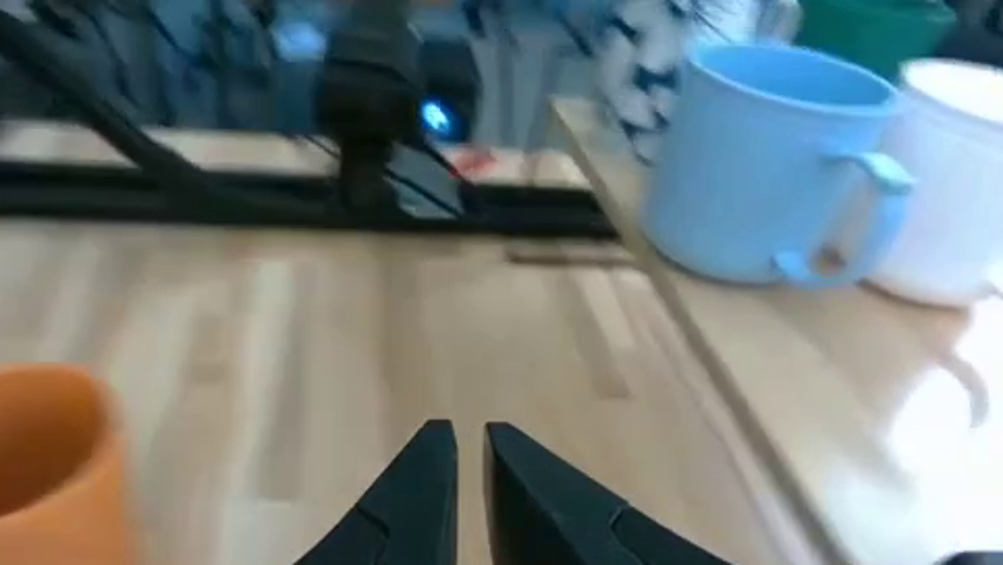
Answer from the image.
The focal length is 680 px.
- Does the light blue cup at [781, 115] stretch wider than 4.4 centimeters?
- yes
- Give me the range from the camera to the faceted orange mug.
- about 30 centimeters
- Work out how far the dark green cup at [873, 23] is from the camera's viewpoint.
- about 36 centimeters
